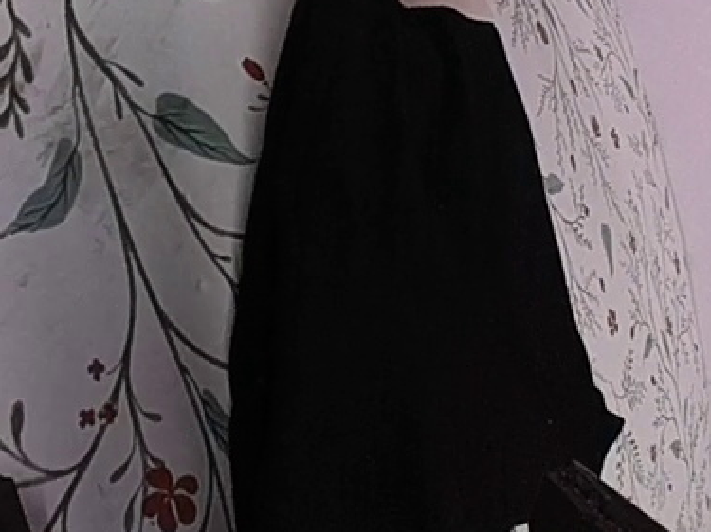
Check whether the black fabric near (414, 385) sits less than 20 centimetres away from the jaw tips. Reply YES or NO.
YES
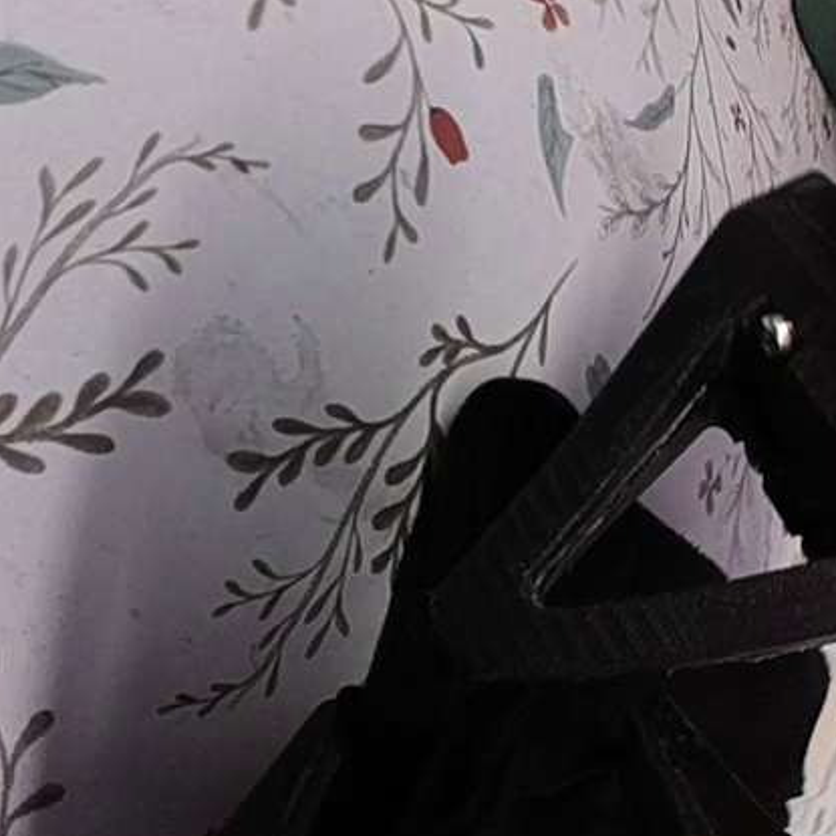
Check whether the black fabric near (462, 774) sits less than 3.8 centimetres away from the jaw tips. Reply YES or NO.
YES
